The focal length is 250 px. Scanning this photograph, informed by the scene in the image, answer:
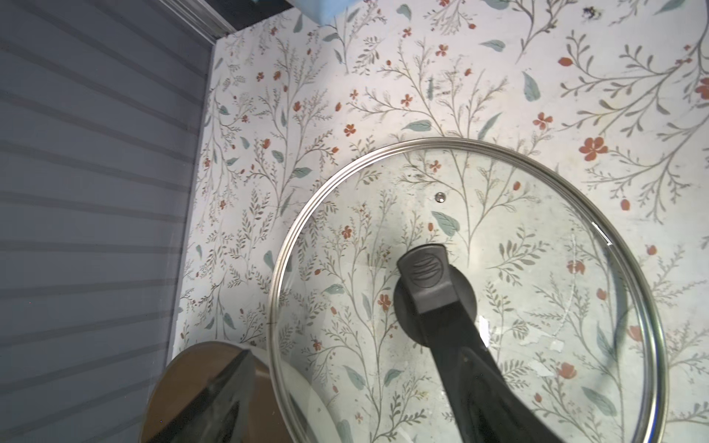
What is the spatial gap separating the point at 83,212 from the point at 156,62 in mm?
264

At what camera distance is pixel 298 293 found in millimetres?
336

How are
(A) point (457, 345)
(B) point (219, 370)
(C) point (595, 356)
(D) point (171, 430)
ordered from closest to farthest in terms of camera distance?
1. (D) point (171, 430)
2. (A) point (457, 345)
3. (C) point (595, 356)
4. (B) point (219, 370)

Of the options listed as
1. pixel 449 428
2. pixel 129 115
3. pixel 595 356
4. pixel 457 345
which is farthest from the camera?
pixel 129 115

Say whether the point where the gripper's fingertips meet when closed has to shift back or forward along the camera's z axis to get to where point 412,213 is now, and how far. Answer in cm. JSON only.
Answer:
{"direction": "forward", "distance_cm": 18.5}

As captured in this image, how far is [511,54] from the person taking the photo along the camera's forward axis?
25.3 cm

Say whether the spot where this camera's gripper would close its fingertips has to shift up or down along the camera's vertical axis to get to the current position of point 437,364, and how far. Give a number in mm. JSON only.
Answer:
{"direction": "down", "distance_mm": 29}

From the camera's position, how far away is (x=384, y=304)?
28.2cm

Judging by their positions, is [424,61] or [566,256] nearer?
[566,256]

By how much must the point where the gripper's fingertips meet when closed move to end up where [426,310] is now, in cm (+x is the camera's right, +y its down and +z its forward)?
(4.8, 0.6, 7.0)

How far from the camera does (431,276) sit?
0.166 m

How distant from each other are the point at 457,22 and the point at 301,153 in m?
0.242

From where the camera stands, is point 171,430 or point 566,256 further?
point 566,256

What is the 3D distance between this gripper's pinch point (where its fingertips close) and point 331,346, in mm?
232

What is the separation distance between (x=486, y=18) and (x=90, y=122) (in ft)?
1.798

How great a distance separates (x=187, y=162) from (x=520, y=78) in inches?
21.83

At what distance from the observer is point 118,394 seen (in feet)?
1.353

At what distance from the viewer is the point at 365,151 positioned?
31.6 centimetres

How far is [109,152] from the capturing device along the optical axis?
0.387 metres

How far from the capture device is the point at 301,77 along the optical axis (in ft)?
1.242

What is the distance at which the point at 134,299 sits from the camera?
426 mm

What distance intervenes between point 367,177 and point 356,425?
26.9cm

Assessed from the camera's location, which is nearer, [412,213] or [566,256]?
[566,256]

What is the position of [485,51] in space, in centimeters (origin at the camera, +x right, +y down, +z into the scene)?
(13.9, -16.9, 26.5)

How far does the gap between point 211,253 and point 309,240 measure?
20.4cm

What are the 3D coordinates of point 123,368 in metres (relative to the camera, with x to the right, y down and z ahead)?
(-0.391, 0.234, 0.417)

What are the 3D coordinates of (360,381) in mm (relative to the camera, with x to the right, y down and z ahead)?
(6, 172, 284)
